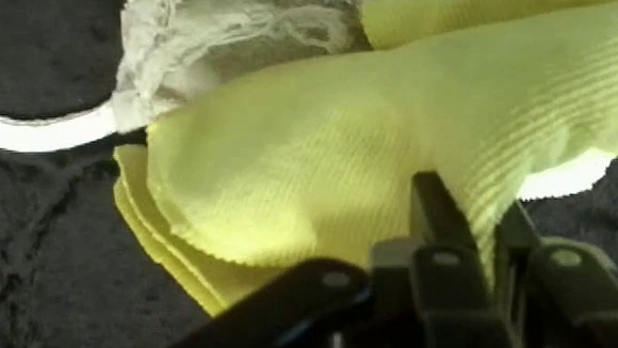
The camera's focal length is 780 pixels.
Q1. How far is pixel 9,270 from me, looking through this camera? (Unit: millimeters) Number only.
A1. 387

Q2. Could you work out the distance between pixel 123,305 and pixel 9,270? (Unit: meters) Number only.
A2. 0.061

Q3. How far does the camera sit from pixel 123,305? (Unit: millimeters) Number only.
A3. 417

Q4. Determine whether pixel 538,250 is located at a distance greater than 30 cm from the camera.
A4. No.

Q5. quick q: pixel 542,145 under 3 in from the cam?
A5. No.

